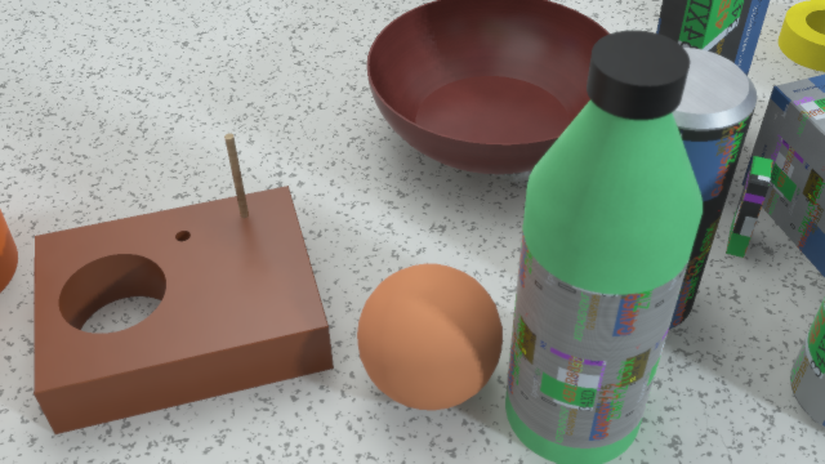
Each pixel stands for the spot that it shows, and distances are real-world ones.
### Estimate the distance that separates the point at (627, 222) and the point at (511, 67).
30.6 cm

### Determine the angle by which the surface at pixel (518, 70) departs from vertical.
49°

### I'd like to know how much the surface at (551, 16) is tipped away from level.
78°

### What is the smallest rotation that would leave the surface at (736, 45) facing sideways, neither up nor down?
0°

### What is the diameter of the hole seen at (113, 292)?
4.9 cm

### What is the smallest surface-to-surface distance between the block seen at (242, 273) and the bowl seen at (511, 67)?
6.8 cm

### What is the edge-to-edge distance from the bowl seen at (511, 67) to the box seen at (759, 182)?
7.7 cm

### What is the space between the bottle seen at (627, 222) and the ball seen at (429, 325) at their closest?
0.4 cm

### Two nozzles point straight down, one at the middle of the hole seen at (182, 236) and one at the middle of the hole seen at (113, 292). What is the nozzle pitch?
4.5 cm

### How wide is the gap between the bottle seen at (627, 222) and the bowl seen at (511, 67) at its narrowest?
9.8 cm

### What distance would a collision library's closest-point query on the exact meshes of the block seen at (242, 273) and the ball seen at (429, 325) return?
1.4 cm

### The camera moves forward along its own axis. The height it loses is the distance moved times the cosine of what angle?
45°

